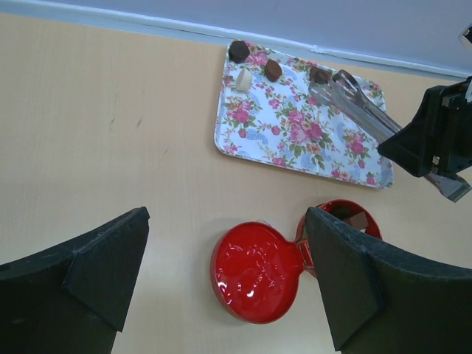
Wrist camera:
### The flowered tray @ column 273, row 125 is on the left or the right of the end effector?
Right.

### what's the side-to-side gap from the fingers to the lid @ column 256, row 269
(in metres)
0.027 m to the right.

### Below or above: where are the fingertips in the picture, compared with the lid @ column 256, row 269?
Above.

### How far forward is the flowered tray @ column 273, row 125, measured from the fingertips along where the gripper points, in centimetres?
Approximately 26.2 cm.

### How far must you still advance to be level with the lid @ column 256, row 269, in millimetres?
Approximately 49 mm.

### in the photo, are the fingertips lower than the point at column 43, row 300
No.

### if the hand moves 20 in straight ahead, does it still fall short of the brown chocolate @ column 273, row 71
No.

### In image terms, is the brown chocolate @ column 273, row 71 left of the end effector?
No.

